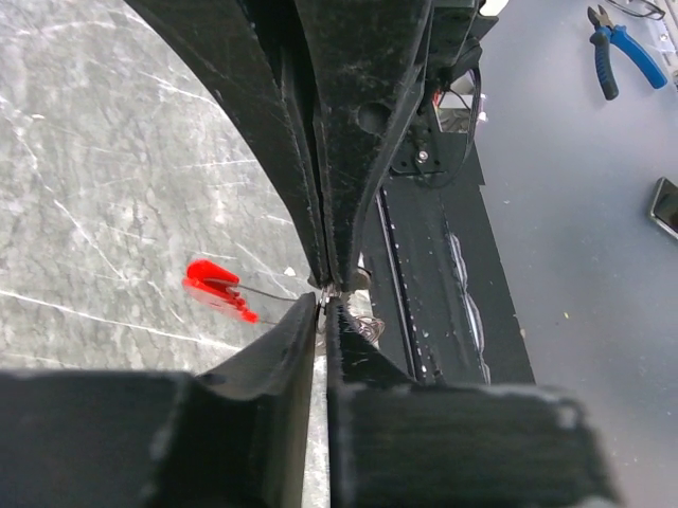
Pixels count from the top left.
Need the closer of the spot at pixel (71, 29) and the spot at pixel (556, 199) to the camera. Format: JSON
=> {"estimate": "spot at pixel (71, 29)"}
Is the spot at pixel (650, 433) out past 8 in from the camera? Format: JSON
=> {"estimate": true}
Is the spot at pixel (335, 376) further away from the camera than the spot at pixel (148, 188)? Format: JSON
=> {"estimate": false}
